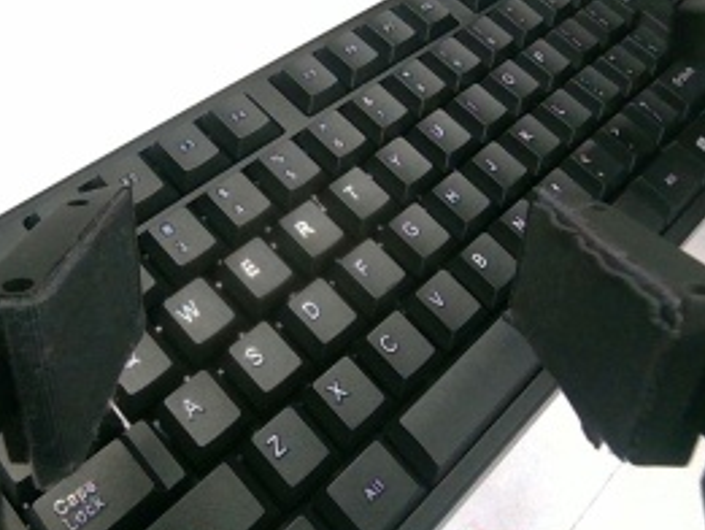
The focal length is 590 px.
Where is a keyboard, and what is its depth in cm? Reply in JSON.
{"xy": [333, 382], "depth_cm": 13.8}
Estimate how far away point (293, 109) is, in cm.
17.8
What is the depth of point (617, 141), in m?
0.188
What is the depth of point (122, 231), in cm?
10.1
